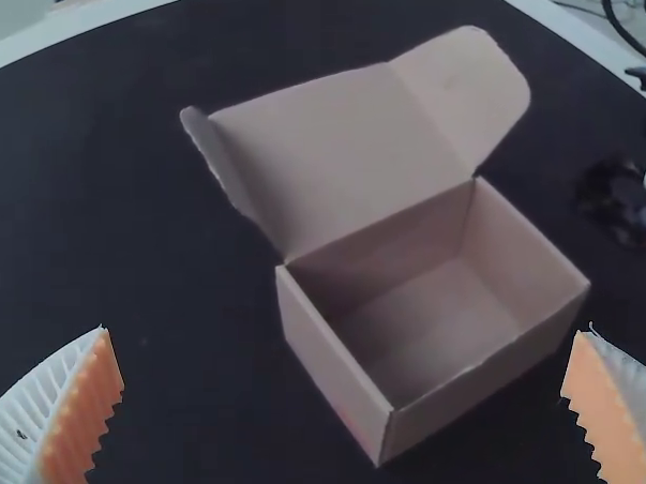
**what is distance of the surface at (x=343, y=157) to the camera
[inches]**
16.5 in.

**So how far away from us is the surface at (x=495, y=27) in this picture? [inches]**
31.7 in.

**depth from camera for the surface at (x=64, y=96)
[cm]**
68.8 cm.

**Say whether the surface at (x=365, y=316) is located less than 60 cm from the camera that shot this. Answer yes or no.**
Yes.

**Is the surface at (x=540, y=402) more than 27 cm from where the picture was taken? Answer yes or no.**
Yes.

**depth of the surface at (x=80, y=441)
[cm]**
10.5 cm.

